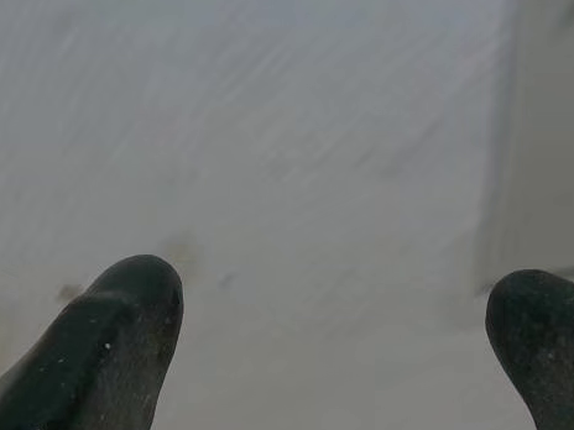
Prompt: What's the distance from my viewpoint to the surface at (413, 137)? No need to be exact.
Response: 21 cm.

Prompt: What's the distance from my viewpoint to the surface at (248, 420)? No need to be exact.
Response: 24 cm.

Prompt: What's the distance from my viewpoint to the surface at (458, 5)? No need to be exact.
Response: 19 cm.

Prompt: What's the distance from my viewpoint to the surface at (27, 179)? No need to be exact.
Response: 18 cm.

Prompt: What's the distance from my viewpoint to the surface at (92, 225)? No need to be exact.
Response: 19 cm.

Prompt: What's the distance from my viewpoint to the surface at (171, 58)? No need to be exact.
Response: 18 cm.

